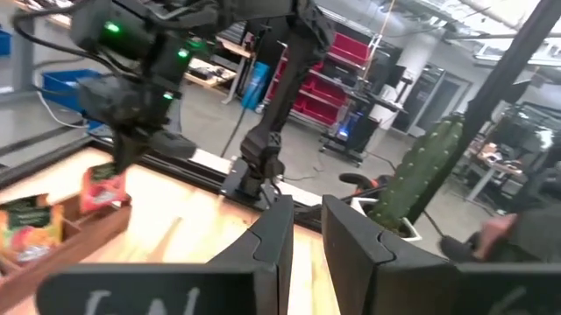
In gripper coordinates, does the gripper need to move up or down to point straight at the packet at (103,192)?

down

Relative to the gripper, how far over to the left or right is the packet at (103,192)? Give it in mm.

left: 262 mm

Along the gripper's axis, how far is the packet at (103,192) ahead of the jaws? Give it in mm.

259 mm

